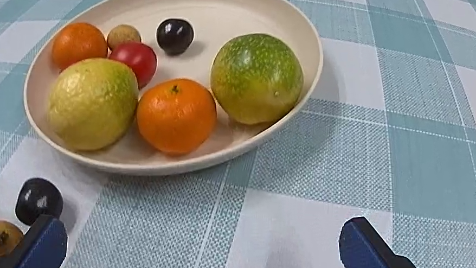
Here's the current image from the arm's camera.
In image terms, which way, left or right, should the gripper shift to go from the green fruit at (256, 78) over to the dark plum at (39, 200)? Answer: Left
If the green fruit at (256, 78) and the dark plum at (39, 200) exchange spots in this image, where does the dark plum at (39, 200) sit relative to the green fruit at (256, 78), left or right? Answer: Right
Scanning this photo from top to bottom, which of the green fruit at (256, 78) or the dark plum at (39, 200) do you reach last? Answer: The dark plum
